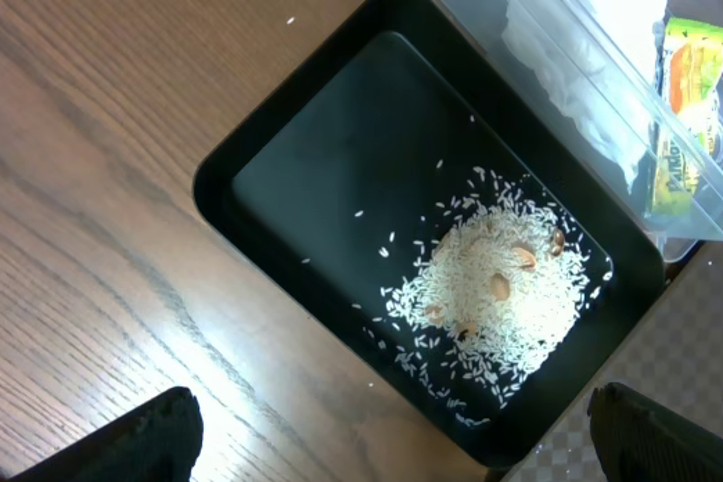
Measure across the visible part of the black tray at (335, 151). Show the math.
Real size ≈ 28.2 cm
Opposite edges: (288, 80), (588, 380)
Apparent size = √((588 - 288)² + (380 - 80)²) = 424 px
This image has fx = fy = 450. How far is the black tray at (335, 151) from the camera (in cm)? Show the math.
Depth = focal length × real size / apparent size = 450 × 28.2 / 424 = 29.9 cm
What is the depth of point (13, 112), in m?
0.27
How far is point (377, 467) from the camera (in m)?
0.31
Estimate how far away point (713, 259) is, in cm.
35.9
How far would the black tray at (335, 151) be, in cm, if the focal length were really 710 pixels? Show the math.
Depth = focal length × real size / apparent size = 710 × 28.2 / 424 = 47.2 cm
